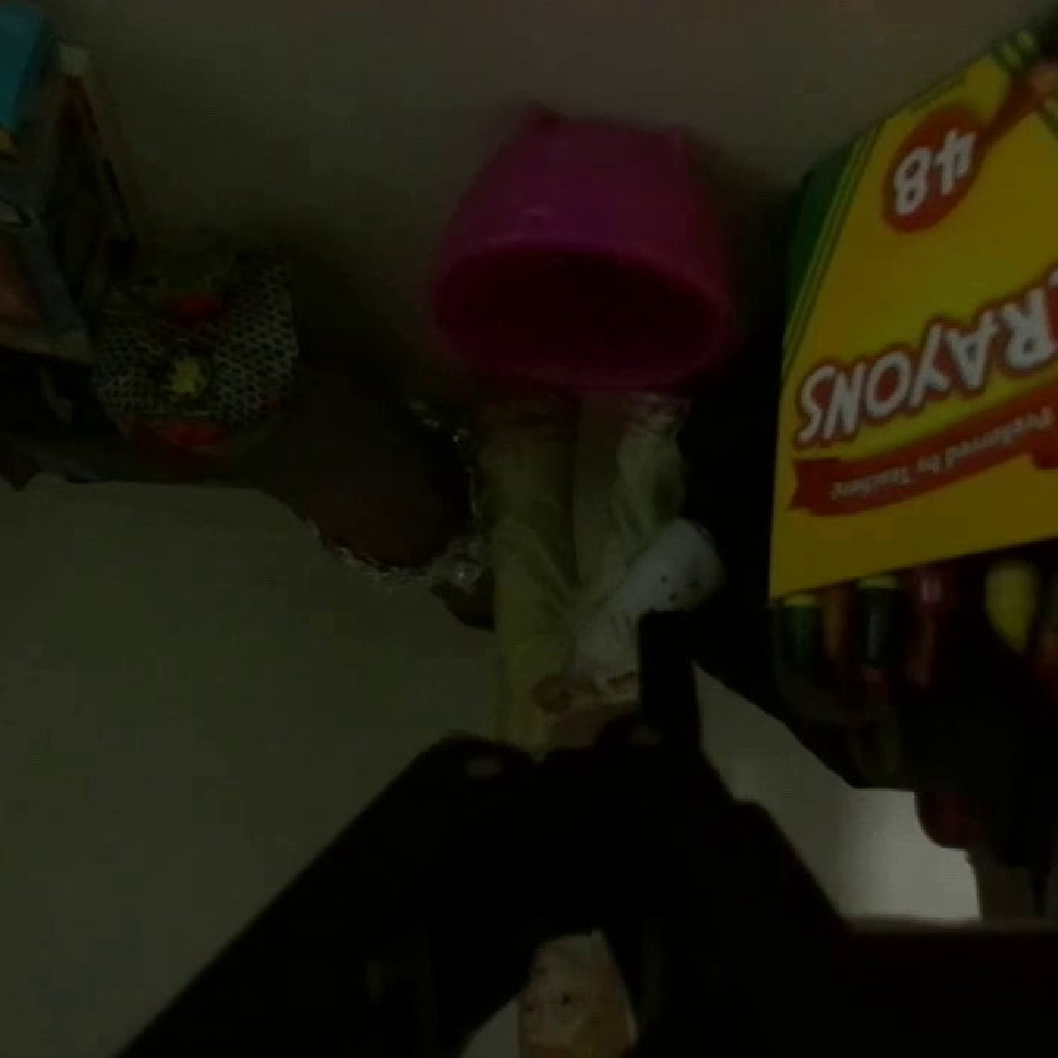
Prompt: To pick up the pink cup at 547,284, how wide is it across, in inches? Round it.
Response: 2 inches

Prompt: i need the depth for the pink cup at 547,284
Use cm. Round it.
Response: 22 centimeters

